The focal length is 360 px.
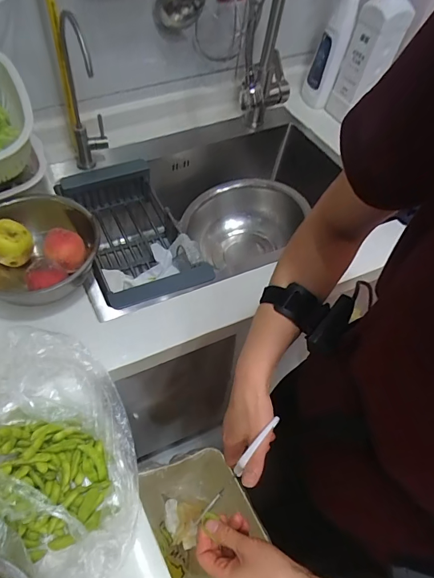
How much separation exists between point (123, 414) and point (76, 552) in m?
0.167

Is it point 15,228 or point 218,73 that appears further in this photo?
point 218,73

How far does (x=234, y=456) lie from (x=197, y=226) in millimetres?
645

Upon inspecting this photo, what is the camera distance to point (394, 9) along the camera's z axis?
88.3 centimetres

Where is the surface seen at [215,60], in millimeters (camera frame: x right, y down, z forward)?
(-20, -487, 935)

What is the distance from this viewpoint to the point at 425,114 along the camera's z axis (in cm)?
31.0

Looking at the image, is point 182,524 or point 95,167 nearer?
point 182,524

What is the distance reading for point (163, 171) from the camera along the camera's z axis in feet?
2.932

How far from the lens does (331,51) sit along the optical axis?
38.47 inches

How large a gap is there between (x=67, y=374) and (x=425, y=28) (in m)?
0.493

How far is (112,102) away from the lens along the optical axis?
2.780 ft

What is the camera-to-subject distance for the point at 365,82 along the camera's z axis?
0.944m

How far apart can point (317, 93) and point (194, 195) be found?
37.1 centimetres

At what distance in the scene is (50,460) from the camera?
38.7 centimetres

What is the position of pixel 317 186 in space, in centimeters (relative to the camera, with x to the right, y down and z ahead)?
(22.4, -22.0, 97.3)

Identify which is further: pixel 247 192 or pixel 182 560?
pixel 247 192

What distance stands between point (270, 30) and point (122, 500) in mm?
919

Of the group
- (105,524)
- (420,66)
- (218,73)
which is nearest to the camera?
(420,66)

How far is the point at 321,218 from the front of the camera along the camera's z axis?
424 mm

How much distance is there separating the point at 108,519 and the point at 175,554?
319 millimetres

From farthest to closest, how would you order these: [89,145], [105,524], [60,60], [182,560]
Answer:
[89,145], [60,60], [182,560], [105,524]

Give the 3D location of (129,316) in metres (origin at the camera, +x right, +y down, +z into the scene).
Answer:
(-0.152, 0.055, 0.591)

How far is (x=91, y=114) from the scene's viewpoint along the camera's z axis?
0.854 meters
